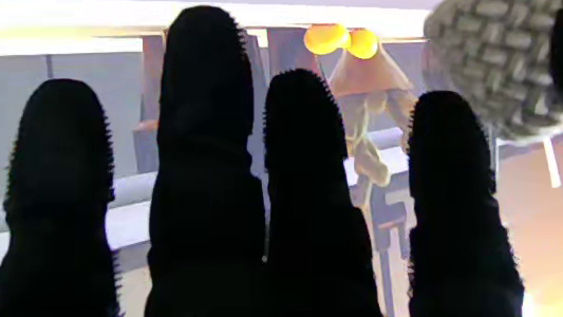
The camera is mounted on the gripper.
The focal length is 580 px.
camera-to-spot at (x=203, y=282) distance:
3.7 in
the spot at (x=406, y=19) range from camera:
23.7 in
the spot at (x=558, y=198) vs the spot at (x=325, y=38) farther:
the spot at (x=558, y=198)
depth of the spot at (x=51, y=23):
14.9 in
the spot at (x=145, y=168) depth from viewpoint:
16.3 in
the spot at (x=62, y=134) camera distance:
4.2 in
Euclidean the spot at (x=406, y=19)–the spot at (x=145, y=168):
13.2 in
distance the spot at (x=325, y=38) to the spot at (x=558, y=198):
19.3 in
